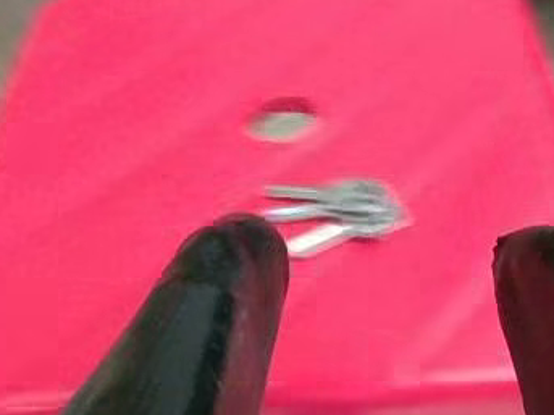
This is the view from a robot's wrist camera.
Checking the spot at pixel (130, 25) against the keys at pixel (333, 212), the one with less depth is the keys at pixel (333, 212).
From where the picture was taken, the spot at pixel (88, 297) is about 0.244 m away.
In the depth comparison of the spot at pixel (514, 149) and the spot at pixel (23, 394), the closer one is the spot at pixel (23, 394).
From the lens, the spot at pixel (123, 178) is about 0.281 m away.
The camera sees the spot at pixel (491, 381) at a depth of 0.204 m.
Between the spot at pixel (491, 381) and the keys at pixel (333, 212), the distance is 0.088 m.
